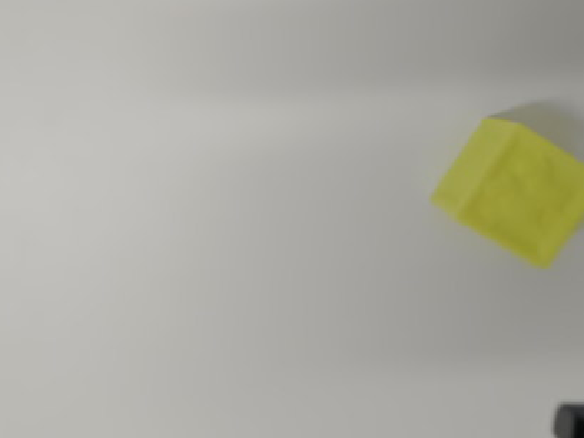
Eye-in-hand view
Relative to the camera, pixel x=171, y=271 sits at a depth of 423 millimetres.
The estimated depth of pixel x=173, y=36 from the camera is 399 millimetres.
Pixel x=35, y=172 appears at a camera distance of 411 millimetres.
